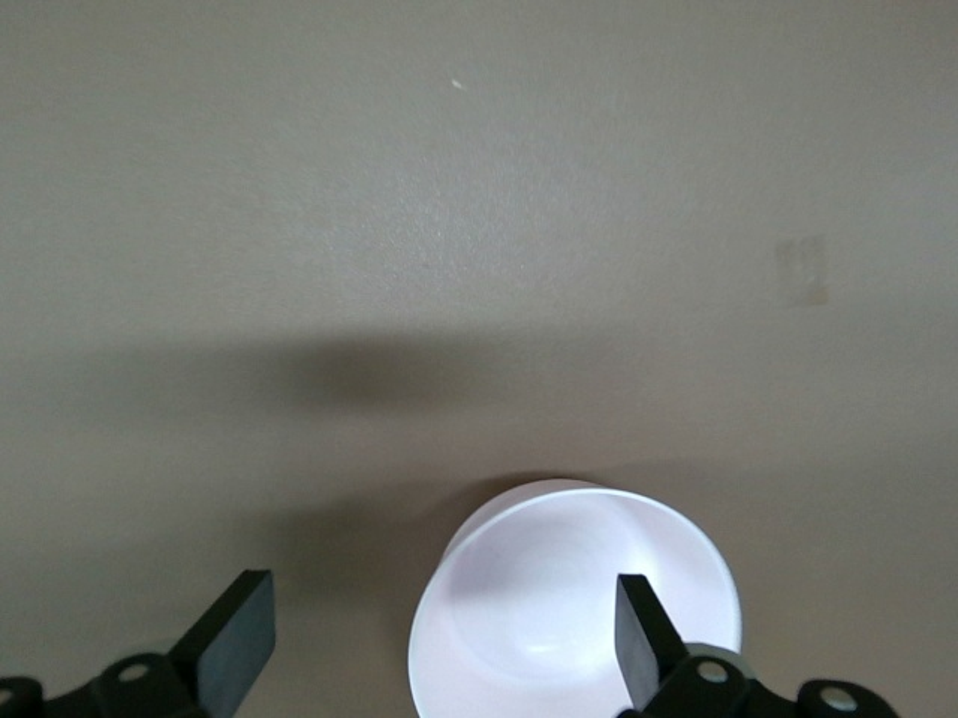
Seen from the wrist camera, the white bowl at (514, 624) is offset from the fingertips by 0.023 m to the right.
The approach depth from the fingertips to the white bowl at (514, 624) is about 0.078 m.
